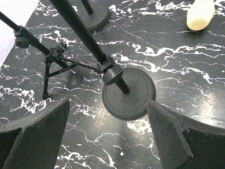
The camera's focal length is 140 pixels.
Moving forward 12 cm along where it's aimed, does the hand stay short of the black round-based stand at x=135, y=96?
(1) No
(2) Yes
(1)
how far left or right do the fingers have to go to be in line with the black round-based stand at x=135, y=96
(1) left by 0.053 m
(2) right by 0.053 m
(2)
